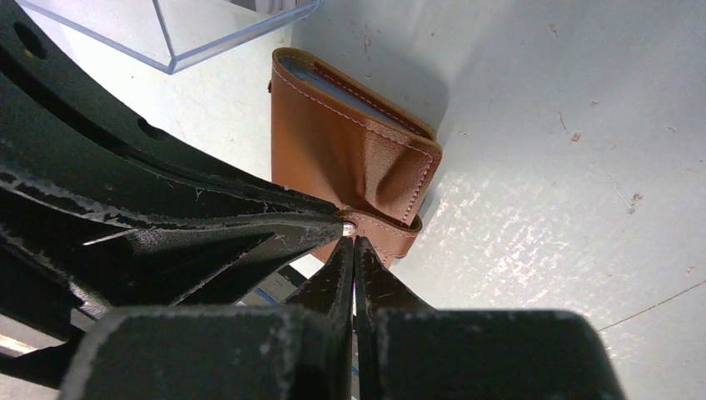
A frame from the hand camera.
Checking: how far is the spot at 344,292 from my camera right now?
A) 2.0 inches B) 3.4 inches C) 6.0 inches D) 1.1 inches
B
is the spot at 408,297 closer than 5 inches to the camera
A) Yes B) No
A
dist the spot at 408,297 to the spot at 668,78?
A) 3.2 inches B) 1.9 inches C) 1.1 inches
A
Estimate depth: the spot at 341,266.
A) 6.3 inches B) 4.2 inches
B
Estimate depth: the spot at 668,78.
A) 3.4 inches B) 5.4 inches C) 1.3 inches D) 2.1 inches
A
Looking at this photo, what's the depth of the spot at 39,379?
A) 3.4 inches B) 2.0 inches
A
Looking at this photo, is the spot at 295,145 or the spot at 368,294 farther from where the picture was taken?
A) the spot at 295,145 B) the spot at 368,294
A
